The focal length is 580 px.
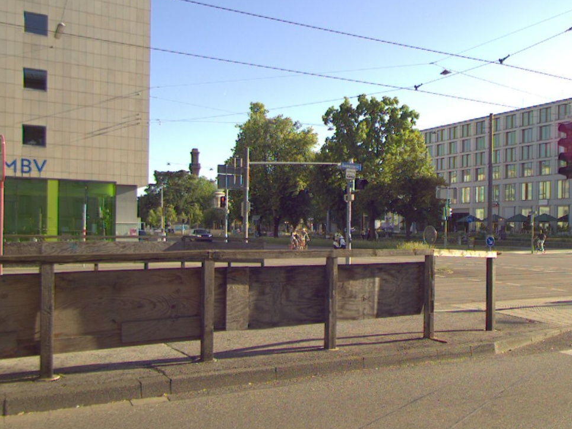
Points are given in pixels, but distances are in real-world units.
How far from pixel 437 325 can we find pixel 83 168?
34.2m

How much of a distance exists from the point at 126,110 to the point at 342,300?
116 ft

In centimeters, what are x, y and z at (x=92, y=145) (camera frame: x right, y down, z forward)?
(-1231, -425, 3850)

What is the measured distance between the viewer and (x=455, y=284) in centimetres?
1452

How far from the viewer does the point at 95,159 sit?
3856cm

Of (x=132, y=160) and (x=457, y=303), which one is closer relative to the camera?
(x=457, y=303)

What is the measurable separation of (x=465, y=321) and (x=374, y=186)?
176 feet

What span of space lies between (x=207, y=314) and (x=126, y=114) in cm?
3568

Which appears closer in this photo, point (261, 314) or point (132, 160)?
point (261, 314)

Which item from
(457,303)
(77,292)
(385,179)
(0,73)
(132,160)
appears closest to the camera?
(77,292)

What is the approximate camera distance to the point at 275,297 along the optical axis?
6231 millimetres

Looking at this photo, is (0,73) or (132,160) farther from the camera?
(132,160)

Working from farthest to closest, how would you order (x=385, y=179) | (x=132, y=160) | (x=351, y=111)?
1. (x=351, y=111)
2. (x=385, y=179)
3. (x=132, y=160)

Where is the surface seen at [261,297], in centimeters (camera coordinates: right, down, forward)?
(-25, 84, 618)

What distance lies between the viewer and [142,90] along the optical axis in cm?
3990

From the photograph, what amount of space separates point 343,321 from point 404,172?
51887mm

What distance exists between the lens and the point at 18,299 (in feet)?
16.9

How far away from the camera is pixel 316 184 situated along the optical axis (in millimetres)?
71156

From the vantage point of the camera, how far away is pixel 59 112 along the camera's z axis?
124ft

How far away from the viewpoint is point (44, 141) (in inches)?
1468

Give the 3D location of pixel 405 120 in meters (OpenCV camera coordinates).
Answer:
(13.61, -10.28, 65.71)

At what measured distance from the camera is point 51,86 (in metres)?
37.5

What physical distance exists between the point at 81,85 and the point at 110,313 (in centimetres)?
3581
